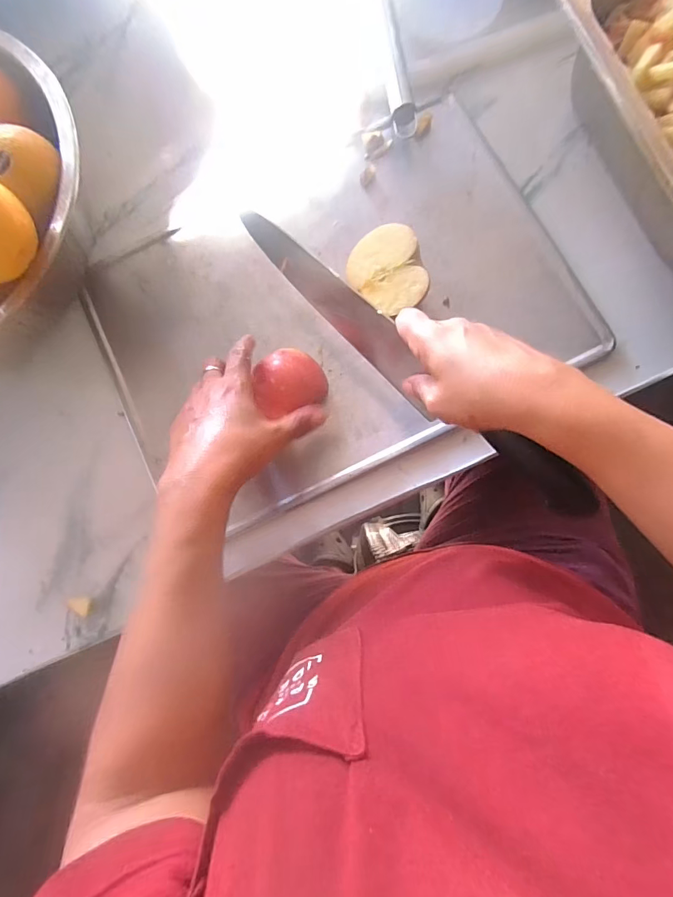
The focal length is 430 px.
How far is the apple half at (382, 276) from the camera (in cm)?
41.3
